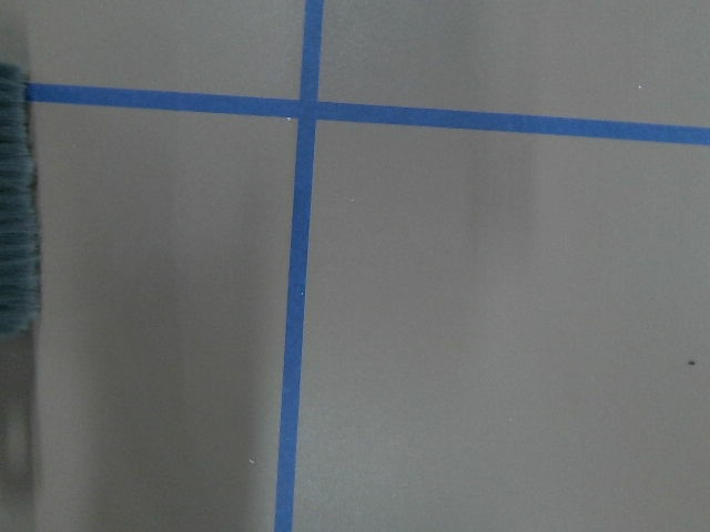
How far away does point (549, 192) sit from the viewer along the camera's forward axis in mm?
293

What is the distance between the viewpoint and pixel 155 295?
28.8 centimetres

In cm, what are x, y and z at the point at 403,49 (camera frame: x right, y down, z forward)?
(2.6, -12.0, 28.7)

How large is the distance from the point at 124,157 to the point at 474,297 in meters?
0.21

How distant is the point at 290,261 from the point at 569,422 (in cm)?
18.7

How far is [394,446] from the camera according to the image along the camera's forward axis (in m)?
0.29

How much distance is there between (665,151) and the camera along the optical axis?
11.57 inches

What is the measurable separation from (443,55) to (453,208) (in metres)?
0.09

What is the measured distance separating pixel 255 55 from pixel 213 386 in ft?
0.61

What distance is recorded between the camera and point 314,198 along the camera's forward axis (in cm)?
28.8

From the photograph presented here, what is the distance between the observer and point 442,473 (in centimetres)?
29.7

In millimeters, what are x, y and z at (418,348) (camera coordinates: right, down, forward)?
(36, 48, 294)

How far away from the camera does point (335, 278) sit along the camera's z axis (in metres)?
0.29

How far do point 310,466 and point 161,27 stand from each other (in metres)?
0.26

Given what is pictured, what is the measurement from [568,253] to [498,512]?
0.513 ft

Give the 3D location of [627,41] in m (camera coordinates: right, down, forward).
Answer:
(0.154, -0.127, 0.291)

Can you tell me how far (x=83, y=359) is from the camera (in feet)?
0.94

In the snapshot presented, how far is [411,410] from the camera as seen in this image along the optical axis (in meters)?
0.29
